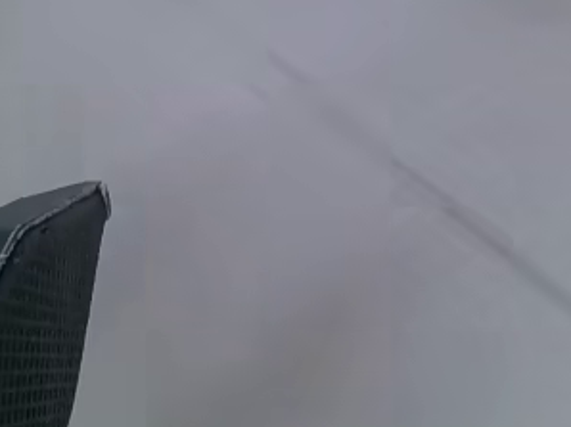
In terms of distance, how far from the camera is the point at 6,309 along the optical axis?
6.8 cm

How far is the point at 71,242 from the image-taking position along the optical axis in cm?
8.7

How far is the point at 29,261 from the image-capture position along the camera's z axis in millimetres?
73

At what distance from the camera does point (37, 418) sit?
0.248 ft

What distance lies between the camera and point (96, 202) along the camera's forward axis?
0.098 meters

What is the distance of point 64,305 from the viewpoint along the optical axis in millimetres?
84

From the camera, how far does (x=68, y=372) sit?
8.5 centimetres
